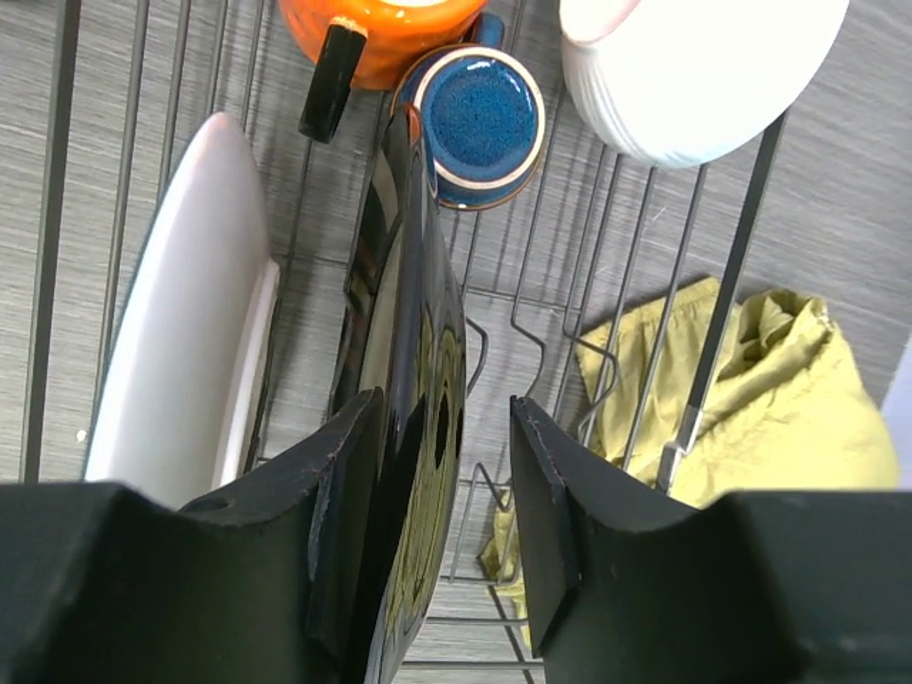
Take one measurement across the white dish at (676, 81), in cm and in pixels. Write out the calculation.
Real size ≈ 9.4 cm
Edge pixels: (566, 83), (807, 83)
Apparent size = 807 − 566 = 241 px
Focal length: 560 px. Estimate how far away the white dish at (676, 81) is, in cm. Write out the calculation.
Distance from the camera = focal length × real size / apparent size = 560 × 9.4 / 241 = 21.8 cm
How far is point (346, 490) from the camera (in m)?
0.092
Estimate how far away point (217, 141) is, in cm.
14.6
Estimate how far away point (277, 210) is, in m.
0.289
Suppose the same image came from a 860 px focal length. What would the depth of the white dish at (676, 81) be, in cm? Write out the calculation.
Distance from the camera = focal length × real size / apparent size = 860 × 9.4 / 241 = 33.5 cm
